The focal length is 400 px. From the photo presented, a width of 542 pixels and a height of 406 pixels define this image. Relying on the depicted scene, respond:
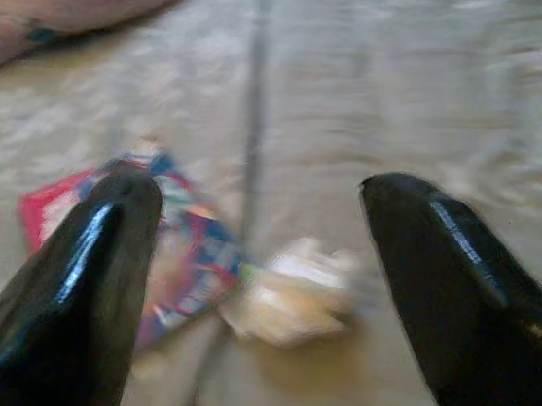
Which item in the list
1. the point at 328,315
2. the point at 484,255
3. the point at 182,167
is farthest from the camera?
the point at 182,167

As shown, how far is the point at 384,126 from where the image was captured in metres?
0.42

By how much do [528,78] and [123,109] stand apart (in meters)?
0.48

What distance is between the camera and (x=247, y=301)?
0.27 m

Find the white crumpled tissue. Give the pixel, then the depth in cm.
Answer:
(294, 286), 24.9 cm

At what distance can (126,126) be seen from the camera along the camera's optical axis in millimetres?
443

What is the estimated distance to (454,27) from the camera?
21.44 inches

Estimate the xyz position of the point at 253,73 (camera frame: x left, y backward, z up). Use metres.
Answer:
(0.022, -0.494, 0.162)

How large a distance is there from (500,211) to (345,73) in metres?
0.25

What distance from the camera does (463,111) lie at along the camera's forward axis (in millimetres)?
425

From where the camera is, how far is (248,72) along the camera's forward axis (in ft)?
1.63

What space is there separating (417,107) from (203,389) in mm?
356

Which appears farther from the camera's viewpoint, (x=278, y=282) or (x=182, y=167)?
(x=182, y=167)

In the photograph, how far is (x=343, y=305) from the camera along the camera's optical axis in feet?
0.81

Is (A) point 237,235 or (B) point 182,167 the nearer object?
(A) point 237,235

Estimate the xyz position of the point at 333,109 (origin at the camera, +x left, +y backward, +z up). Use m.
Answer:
(-0.069, -0.439, 0.103)

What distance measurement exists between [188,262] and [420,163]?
235 millimetres

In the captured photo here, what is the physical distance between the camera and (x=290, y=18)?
0.59 m
